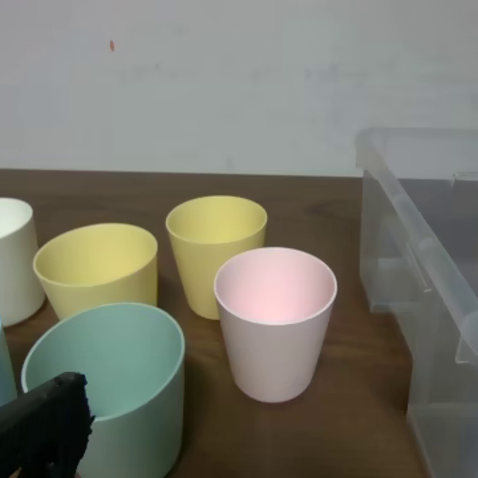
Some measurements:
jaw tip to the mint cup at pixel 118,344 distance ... 7 in
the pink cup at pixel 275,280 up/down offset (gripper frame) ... down: 3 in
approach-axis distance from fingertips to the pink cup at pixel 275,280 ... 7 in
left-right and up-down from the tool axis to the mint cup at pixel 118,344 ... left: 4 in, down: 4 in
